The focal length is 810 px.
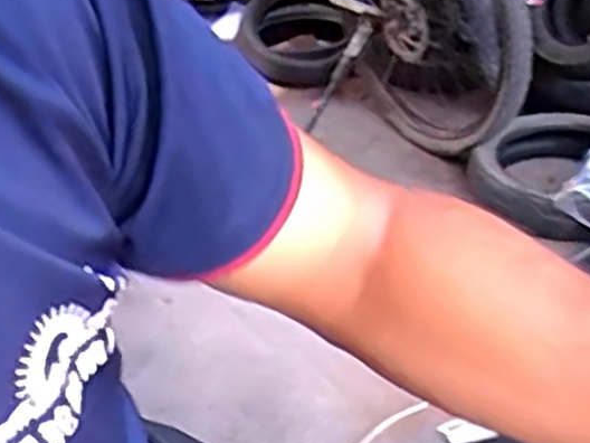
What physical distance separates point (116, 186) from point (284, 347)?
102.0cm

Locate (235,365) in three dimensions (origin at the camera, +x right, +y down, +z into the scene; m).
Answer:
(-0.091, 0.224, 1.287)

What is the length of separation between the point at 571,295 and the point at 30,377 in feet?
0.78

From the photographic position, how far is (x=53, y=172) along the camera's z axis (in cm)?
25.4

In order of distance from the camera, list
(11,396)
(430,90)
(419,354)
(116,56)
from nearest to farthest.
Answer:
1. (11,396)
2. (116,56)
3. (419,354)
4. (430,90)

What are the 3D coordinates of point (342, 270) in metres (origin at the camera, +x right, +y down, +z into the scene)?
(0.024, 0.024, 0.408)

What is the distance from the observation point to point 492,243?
0.39 m

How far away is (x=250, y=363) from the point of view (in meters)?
1.28

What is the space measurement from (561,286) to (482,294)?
3.7 centimetres

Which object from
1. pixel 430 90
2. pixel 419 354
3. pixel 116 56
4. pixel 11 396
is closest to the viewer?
pixel 11 396

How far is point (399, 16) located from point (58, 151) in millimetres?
1472

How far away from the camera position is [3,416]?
0.24 m

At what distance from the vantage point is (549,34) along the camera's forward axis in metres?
1.69

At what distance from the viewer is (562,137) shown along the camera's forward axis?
1.66 m

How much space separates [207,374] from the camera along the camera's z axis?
128.6cm

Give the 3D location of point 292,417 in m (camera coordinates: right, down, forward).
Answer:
(-0.002, 0.289, 1.209)

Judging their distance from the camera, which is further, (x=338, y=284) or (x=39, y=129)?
(x=338, y=284)

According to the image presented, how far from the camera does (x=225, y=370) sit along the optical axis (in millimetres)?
1280

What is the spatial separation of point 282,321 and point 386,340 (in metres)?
0.90

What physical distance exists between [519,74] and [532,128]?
22.6 centimetres

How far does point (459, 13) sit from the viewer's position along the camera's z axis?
171.3 centimetres

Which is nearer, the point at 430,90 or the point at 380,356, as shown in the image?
the point at 380,356

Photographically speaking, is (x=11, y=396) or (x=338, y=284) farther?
(x=338, y=284)
